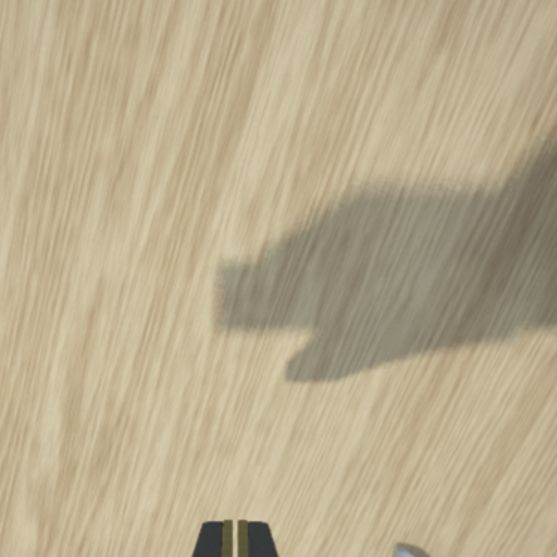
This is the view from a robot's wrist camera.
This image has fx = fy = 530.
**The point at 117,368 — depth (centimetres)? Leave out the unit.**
17.7

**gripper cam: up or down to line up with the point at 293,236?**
up

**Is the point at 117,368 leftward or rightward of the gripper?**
left

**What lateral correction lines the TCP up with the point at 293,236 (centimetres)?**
right: 1.7

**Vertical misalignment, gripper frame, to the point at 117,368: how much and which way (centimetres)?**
up: 1.6

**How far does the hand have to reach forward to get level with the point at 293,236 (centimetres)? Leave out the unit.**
5.7

